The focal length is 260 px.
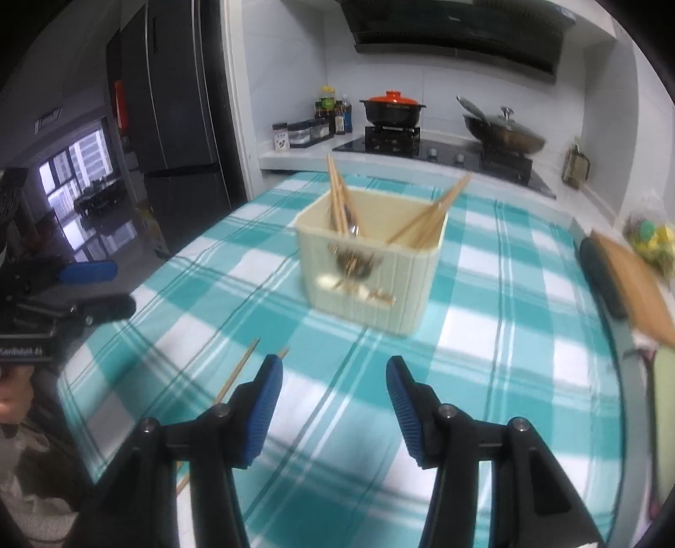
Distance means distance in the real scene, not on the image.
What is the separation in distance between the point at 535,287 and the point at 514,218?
27.2cm

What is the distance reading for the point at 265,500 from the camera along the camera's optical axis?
0.567ft

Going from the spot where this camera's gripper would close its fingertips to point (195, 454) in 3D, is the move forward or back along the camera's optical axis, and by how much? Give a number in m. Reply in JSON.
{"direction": "back", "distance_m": 0.075}

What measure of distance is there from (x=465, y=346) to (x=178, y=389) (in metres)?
0.355

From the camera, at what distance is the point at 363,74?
0.897 m

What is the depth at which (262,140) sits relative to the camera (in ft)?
2.580

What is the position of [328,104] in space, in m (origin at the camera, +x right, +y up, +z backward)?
(-0.022, 0.844, -0.947)

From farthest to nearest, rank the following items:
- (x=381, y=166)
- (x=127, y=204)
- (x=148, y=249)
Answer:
(x=127, y=204) → (x=148, y=249) → (x=381, y=166)

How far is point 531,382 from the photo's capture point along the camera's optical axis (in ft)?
0.759

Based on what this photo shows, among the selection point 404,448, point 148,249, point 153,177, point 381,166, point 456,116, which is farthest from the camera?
point 148,249

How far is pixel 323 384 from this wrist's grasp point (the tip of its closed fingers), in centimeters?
15.0

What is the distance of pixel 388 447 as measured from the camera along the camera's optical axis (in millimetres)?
210

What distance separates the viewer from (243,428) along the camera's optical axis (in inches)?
2.69

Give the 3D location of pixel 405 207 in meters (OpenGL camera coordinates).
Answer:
(0.094, 0.110, -0.318)

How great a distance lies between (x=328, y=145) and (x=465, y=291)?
2.577 ft

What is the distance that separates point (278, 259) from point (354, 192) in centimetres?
17.4

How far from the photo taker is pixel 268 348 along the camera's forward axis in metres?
0.303

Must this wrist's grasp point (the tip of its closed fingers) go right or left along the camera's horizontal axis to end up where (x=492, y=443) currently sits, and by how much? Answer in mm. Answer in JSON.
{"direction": "right", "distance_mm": 49}

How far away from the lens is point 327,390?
0.259 metres

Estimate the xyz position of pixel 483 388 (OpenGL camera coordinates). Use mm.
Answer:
(168, -109, -240)

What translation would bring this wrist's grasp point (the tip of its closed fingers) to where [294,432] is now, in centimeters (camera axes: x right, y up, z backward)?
(-3.9, -10.1, -9.6)

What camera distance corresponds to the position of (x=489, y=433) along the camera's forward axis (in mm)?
64

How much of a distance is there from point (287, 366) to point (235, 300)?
14.4 centimetres

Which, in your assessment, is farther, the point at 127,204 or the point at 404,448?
the point at 127,204

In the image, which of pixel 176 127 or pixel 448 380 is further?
pixel 176 127

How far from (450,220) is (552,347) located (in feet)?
1.131

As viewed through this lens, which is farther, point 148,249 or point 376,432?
point 148,249
